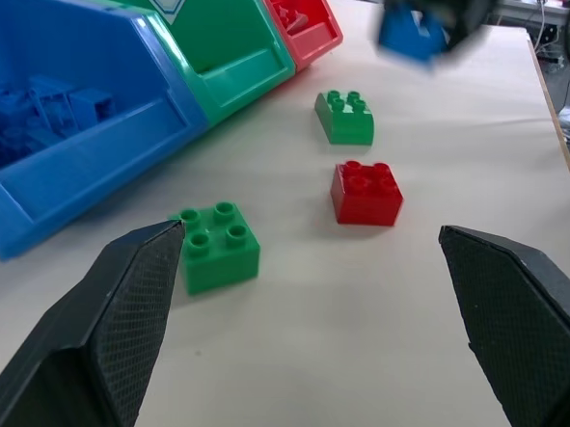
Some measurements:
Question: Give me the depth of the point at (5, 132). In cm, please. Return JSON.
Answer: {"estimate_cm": 20.7}

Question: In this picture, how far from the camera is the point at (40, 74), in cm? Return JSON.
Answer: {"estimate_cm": 23.8}

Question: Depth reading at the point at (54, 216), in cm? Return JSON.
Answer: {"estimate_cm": 14.3}

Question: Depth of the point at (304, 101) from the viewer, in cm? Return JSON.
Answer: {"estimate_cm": 31.9}

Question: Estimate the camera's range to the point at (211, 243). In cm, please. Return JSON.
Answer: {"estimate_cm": 15.1}

